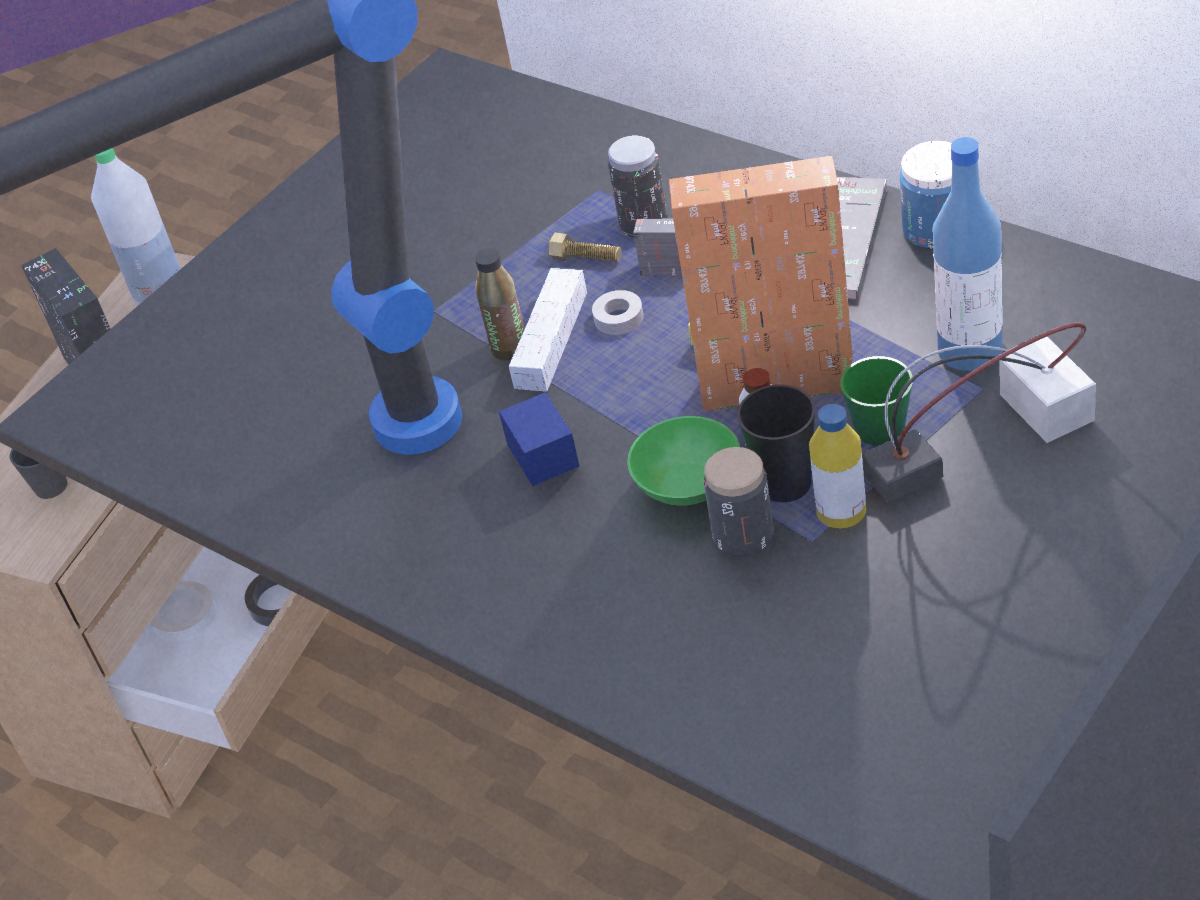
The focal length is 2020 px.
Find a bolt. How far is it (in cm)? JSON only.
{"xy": [580, 249], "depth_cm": 260.5}
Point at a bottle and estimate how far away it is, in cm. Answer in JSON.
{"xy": [837, 469], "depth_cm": 216.2}
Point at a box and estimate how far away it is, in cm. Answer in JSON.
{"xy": [657, 247], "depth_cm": 254.2}
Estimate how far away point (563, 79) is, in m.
3.146
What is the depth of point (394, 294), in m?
2.255
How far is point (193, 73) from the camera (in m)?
2.067
